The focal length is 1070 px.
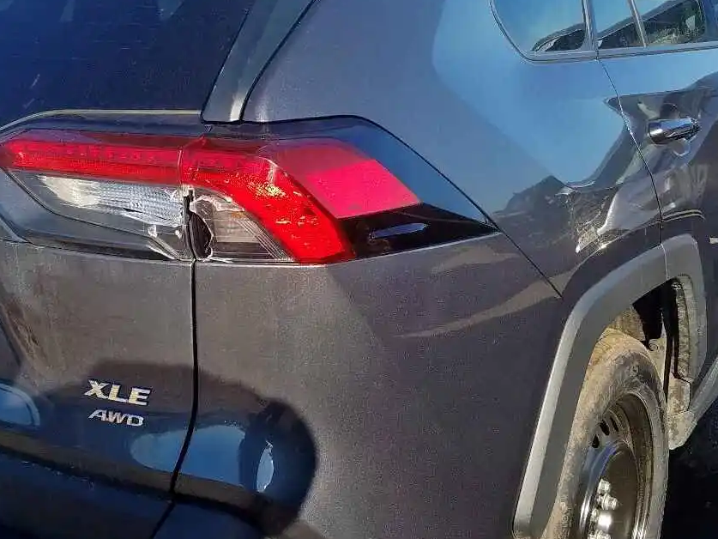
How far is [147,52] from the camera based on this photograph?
170 centimetres

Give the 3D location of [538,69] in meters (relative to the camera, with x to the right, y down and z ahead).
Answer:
(0.35, -0.39, 2.12)

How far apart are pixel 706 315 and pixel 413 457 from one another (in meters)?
1.43

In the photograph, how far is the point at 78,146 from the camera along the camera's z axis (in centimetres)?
160

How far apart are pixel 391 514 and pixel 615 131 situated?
1.02m

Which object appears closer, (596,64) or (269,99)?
(269,99)

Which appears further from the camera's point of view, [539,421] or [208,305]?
[539,421]

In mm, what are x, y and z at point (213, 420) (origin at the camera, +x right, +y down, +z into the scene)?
(-220, 228, 1617)

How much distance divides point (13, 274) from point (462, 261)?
0.73m

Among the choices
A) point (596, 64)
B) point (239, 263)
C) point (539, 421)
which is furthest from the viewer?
point (596, 64)

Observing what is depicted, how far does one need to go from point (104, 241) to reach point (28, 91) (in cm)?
32

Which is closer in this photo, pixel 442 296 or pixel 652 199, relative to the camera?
pixel 442 296

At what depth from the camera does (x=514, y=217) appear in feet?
6.25

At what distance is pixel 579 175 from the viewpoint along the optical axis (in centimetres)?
213

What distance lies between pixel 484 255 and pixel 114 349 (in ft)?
2.08

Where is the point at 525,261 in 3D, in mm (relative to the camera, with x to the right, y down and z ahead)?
(294, -16, 1925)

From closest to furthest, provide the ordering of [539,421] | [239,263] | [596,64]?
[239,263] → [539,421] → [596,64]

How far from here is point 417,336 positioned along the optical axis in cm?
172

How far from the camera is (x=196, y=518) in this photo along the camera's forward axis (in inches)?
64.0

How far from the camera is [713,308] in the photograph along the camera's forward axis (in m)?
2.95

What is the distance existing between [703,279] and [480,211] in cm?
120

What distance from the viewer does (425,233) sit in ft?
5.66

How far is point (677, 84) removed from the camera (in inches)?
105
